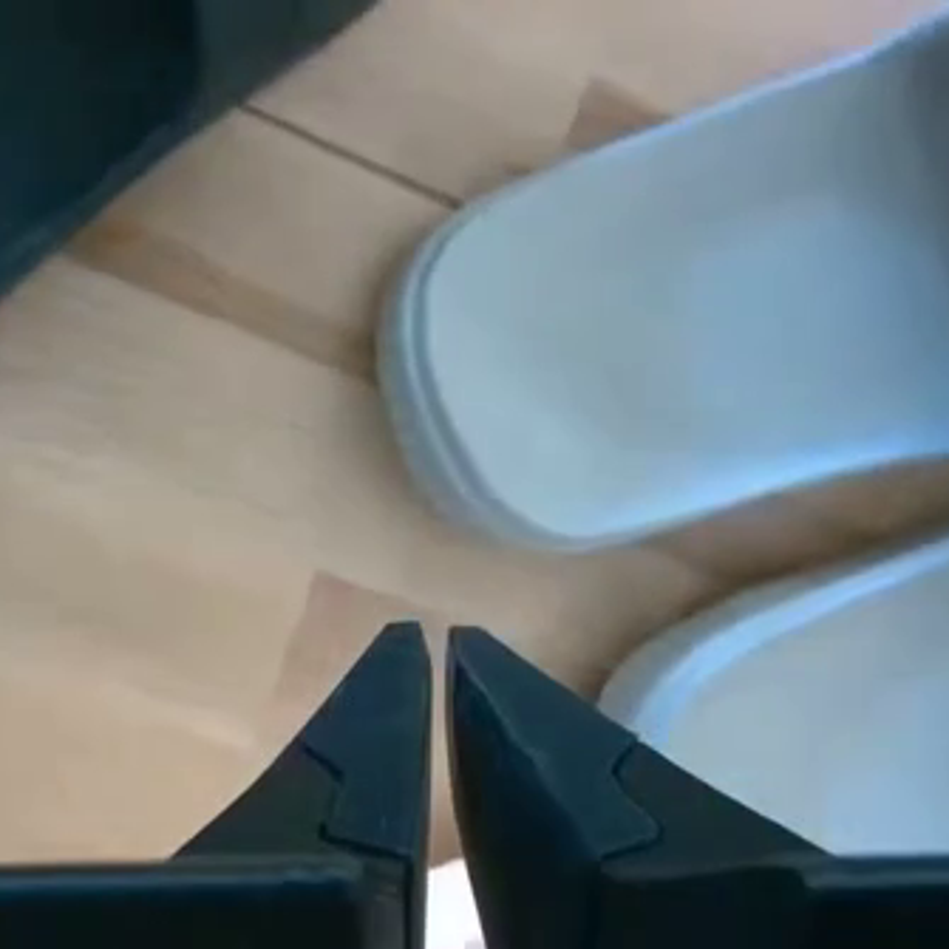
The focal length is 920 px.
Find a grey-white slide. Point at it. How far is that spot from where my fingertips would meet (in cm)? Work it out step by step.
Where the fingertips would meet: pixel (459, 667), depth ≈ 10.9 cm
Grey-white slide: pixel (924, 256), depth ≈ 22.2 cm
Forward = object depth - fingertip depth = 22.2 - 10.9 = 11.3 cm
Right of the fingertips ≈ 12.5 cm
Down from the fingertips ≈ -8.0 cm
Distance = sqrt(forward^2 + right^2 + down^2) = sqrt(11.3^2 + 12.5^2 + (-8.0)^2) = 18.7 cm
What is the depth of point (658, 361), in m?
0.21
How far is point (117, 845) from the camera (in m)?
0.20
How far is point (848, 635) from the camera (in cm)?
22.7
